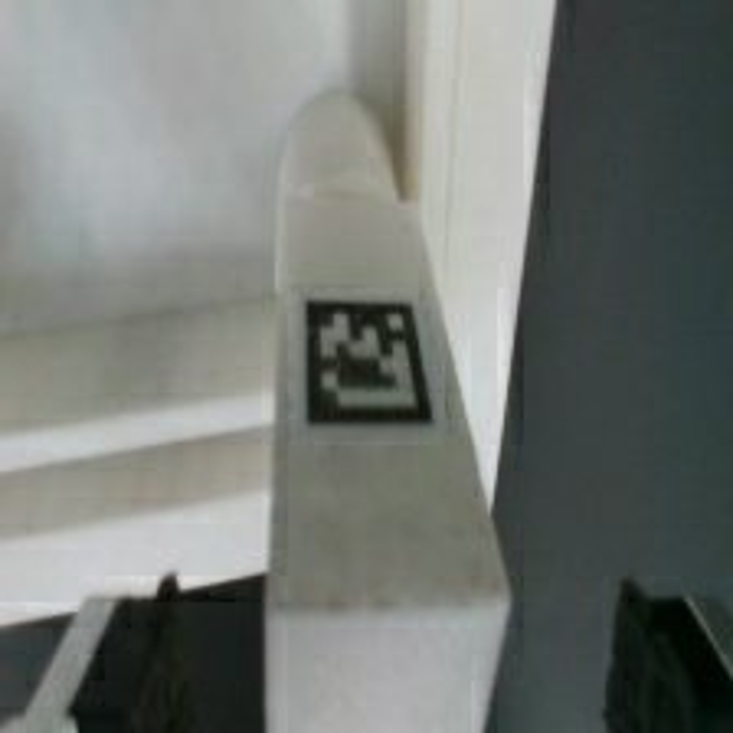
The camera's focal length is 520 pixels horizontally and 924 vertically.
**Along the viewing direction, how far away is the spot at pixel 358,538?**
around 7.3cm

**Along the viewing direction, how far away is the spot at pixel 165,230?**
around 14.7cm

**Along the viewing direction, how far away is the spot at pixel 145,423?**
around 14.0cm

